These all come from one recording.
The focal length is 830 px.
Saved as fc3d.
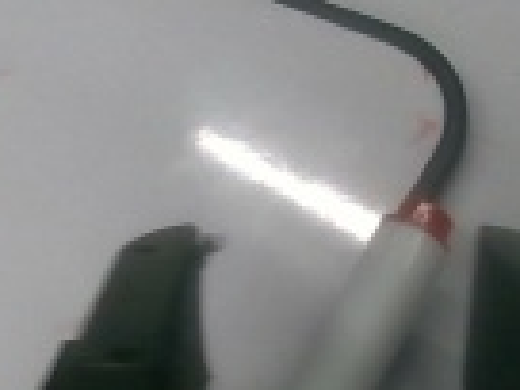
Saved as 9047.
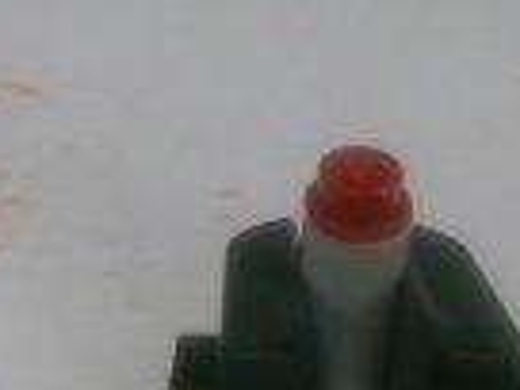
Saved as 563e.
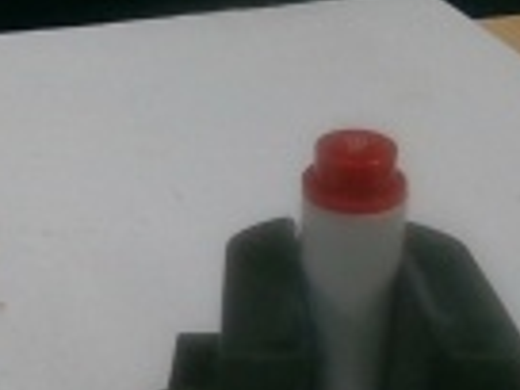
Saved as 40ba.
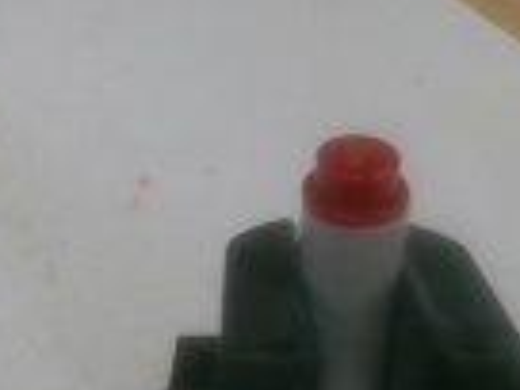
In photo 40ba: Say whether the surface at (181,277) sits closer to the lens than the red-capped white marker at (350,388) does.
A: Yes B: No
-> B
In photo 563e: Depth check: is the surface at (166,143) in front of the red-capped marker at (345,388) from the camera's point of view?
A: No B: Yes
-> A
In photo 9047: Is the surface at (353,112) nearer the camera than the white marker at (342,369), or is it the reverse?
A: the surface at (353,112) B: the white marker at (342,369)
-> B
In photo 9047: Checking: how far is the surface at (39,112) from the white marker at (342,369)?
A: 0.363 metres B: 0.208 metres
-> B
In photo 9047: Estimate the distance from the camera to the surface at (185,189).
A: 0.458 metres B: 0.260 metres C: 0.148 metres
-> B
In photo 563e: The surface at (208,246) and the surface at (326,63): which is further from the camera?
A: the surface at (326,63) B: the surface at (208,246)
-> A
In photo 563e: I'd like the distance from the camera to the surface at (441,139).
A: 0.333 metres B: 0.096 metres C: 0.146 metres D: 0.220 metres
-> A
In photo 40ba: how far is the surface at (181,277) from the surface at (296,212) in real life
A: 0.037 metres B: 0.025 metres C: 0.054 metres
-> C
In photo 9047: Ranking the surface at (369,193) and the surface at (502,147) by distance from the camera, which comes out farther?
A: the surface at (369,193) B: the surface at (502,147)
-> B
